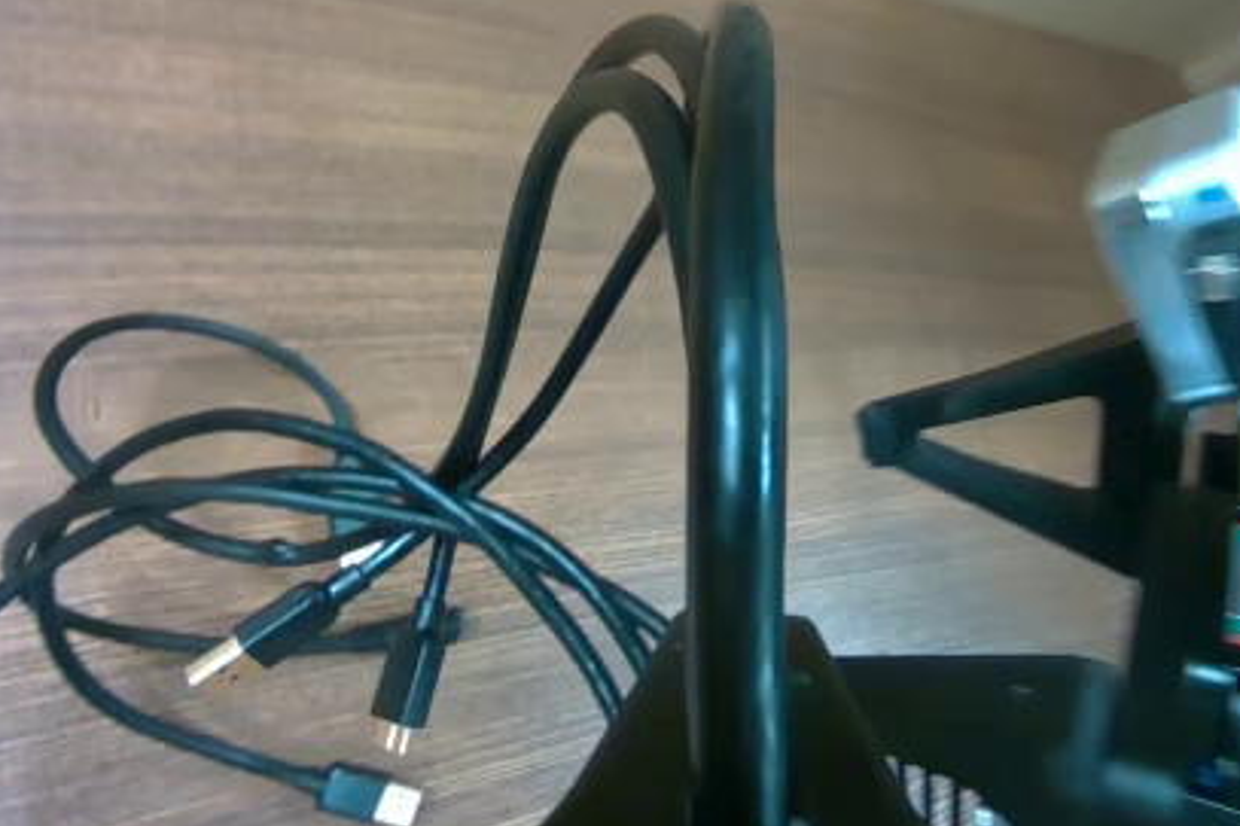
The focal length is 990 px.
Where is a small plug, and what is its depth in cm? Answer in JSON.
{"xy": [367, 797], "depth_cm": 32.5}
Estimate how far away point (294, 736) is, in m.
0.326
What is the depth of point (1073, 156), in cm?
78.2
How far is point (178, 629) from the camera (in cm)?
32.2
